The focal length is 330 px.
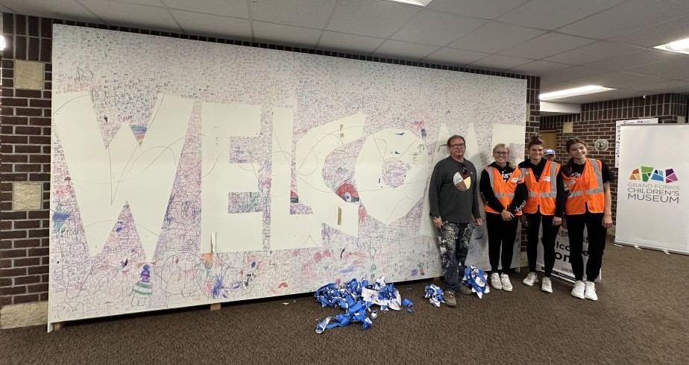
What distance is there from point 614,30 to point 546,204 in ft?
5.12

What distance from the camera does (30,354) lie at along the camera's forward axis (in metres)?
2.13

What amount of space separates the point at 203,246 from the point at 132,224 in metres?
0.55

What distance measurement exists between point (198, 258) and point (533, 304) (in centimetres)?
296

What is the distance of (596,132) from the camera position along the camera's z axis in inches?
224

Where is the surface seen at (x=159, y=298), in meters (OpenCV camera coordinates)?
(-1.48, 0.93, 2.61)

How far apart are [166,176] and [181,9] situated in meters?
1.22

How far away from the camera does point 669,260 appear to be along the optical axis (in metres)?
4.23

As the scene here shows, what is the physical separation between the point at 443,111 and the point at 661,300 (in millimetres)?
2685

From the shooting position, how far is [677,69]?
344 centimetres

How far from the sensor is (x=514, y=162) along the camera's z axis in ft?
12.1

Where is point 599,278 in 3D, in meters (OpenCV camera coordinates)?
(2.68, 1.01, 3.43)

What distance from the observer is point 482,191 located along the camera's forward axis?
11.0 ft

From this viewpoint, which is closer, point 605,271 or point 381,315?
point 381,315

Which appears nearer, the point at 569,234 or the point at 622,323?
the point at 622,323

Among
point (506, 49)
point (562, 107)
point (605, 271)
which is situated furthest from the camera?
point (562, 107)

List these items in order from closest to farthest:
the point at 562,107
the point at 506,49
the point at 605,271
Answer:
the point at 506,49, the point at 605,271, the point at 562,107

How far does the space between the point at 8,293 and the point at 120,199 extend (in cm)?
102

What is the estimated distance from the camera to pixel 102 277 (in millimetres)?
2486

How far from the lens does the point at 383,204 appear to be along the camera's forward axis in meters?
3.18

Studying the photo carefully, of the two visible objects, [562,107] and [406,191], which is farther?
[562,107]

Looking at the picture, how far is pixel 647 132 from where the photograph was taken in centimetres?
466

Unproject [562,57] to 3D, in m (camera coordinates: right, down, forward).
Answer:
(2.04, -1.17, 3.07)
